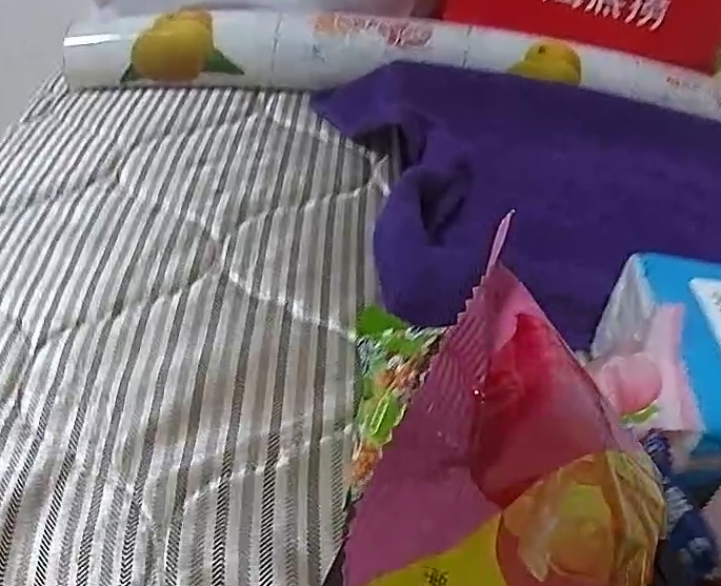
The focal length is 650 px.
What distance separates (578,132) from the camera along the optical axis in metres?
0.415

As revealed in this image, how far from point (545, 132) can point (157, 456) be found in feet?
1.042

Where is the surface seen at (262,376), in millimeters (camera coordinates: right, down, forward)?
(-40, 32, 256)

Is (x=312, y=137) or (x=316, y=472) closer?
(x=316, y=472)

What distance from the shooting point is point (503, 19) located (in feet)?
1.478

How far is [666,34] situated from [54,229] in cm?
44.4

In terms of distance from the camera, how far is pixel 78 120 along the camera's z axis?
39.2 cm

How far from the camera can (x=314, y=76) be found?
16.26 inches

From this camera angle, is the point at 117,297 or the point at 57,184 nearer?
the point at 117,297

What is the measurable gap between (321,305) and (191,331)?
59 mm

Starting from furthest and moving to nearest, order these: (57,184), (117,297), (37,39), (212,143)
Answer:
1. (37,39)
2. (212,143)
3. (57,184)
4. (117,297)

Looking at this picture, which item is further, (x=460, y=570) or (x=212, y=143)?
(x=212, y=143)

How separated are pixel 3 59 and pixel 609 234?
23.80 inches

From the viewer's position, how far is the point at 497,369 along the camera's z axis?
0.102 metres

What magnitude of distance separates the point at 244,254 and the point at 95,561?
0.161 meters

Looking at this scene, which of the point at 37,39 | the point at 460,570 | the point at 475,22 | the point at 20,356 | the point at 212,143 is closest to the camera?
the point at 460,570

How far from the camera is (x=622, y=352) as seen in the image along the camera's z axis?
0.216 metres

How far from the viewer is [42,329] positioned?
26.6 cm

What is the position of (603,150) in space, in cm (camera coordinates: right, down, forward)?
(16.1, -10.2, 41.5)

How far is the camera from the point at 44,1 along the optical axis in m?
0.532

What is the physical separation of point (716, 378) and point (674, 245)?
0.172 m

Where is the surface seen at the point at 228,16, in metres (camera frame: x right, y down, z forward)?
(-0.093, -0.182, 0.394)

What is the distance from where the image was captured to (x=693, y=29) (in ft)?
1.420
